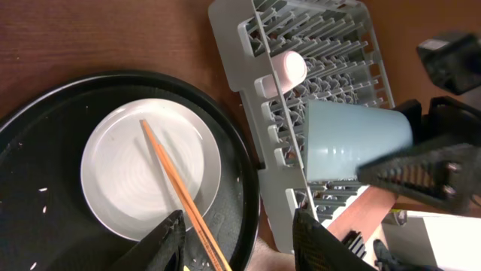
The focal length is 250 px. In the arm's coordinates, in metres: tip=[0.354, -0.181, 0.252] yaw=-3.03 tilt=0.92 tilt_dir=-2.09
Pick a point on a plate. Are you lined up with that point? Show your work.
Plate: at (129, 192)
Going straight down, the gripper lands at: (110, 203)
Error right in the picture ≈ 0.022 m
Error up in the picture ≈ 0.013 m
Picture right, in the arm's axes = (cos(yaw), sin(yaw)) = (cos(-3.03), sin(-3.03)) = (-0.994, -0.111)
Picture up, in the arm's axes = (-sin(yaw), cos(yaw)) = (0.111, -0.994)
Move = error right × picture right + error up × picture up = 0.022 × (-0.994, -0.111) + 0.013 × (0.111, -0.994) = (-0.020, -0.015) m
Goal = tip + move = (0.354, -0.181) + (-0.020, -0.015) = (0.334, -0.196) m
Distance to move = √((-0.020)² + (-0.015)²) = 0.025 m
Lined up (within 0.02 m)? 0.025 ≥ 0.02, so no
